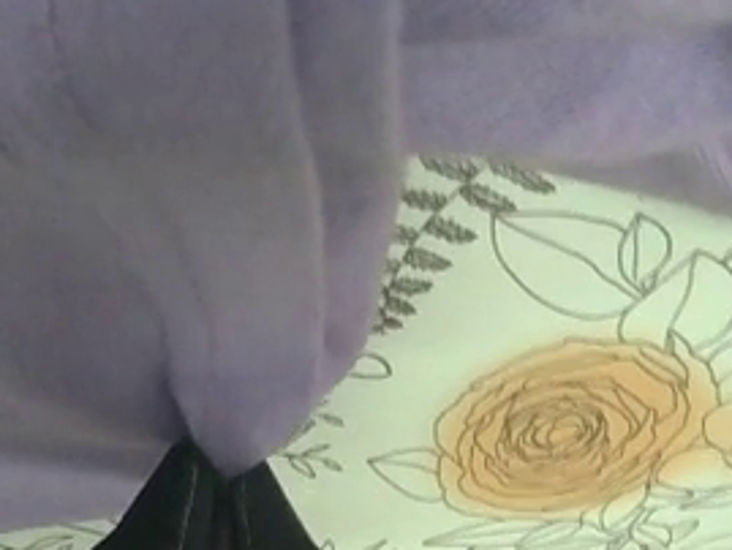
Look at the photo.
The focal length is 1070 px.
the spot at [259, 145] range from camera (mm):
94
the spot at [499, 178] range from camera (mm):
123
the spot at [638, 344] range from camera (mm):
147
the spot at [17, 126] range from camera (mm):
88
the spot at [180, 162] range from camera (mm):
94
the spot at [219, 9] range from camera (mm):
84
